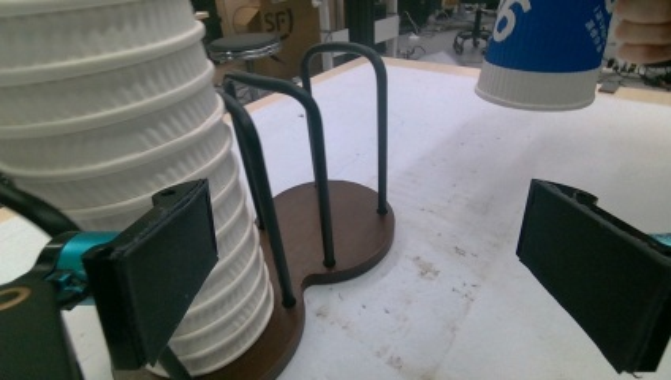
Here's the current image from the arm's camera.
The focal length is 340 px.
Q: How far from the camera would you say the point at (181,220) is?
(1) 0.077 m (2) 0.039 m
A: (1)
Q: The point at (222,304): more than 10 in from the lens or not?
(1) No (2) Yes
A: (1)
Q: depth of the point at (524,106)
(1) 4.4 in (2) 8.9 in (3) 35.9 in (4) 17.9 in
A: (2)
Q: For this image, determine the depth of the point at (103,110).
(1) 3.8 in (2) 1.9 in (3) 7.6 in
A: (1)
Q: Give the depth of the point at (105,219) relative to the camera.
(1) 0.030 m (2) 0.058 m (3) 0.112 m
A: (3)
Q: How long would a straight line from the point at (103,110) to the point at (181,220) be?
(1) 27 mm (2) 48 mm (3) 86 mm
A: (2)
